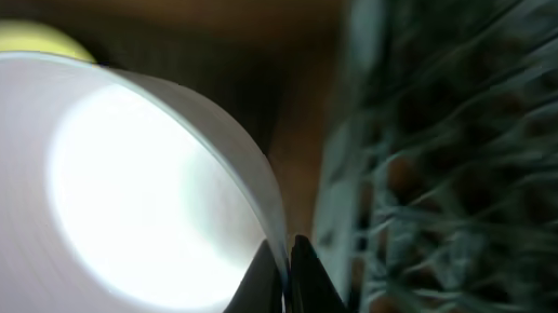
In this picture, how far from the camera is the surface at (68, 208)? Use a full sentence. Looking through the camera, the surface at (68, 208) is about 5.4 in away.
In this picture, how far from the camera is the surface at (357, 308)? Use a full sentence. Looking through the camera, the surface at (357, 308) is about 10.6 in away.
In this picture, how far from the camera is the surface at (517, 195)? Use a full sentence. Looking through the camera, the surface at (517, 195) is about 10.7 in away.
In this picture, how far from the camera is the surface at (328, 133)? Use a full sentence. Looking through the camera, the surface at (328, 133) is about 11.5 in away.
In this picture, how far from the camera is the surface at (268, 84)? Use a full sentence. Looking through the camera, the surface at (268, 84) is about 11.7 in away.
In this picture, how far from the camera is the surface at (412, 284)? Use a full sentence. Looking through the camera, the surface at (412, 284) is about 10.5 in away.
